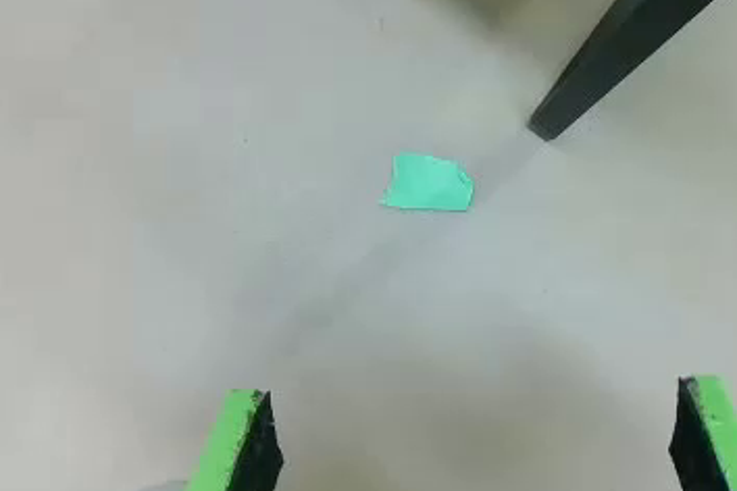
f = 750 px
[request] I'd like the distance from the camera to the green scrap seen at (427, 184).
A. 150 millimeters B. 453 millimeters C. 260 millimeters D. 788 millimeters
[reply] C
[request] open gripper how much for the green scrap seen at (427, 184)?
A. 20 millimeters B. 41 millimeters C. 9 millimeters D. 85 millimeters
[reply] A
